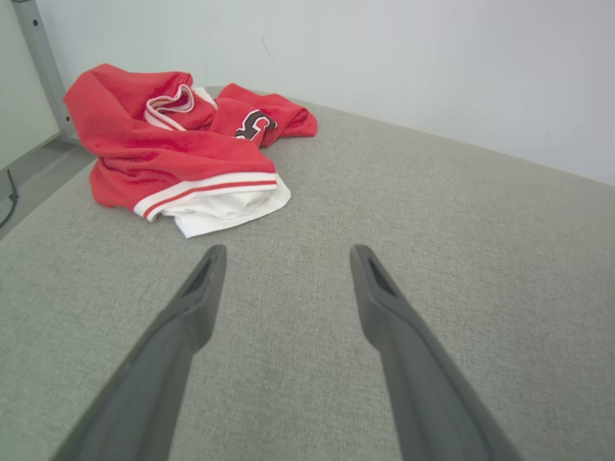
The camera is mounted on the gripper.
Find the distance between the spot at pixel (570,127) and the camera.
Somewhere near 0.592 m.

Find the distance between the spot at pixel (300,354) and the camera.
Somewhere near 0.217 m.

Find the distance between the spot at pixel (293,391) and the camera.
Somewhere near 0.204 m.

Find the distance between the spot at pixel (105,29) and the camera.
Somewhere near 0.627 m.

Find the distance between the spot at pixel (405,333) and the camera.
Somewhere near 0.074 m.

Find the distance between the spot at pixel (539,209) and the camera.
Somewhere near 0.363 m.

